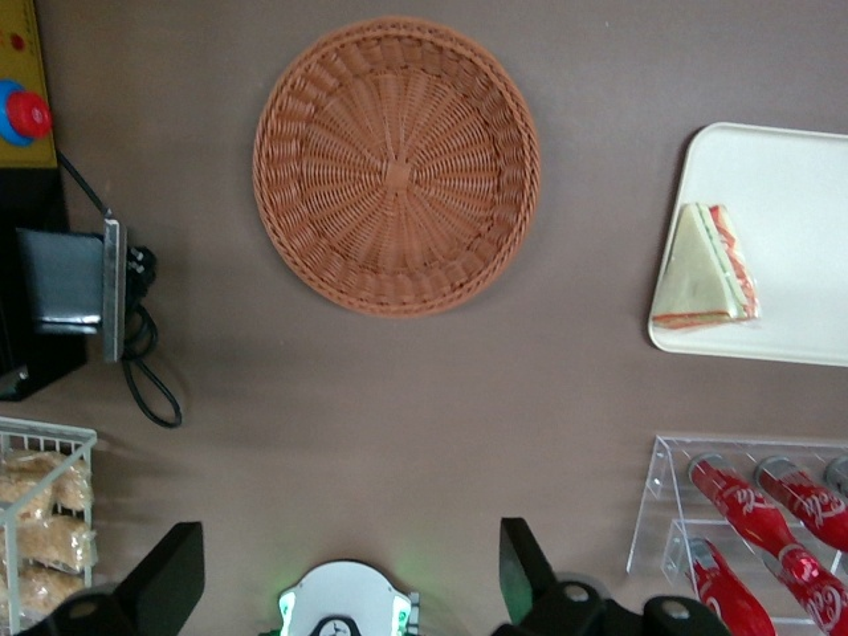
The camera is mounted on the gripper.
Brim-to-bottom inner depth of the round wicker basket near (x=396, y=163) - 43 millimetres
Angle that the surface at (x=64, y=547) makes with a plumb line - 80°
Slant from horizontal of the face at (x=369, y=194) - 3°
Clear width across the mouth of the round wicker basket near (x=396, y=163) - 277 millimetres
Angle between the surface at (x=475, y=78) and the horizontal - 59°
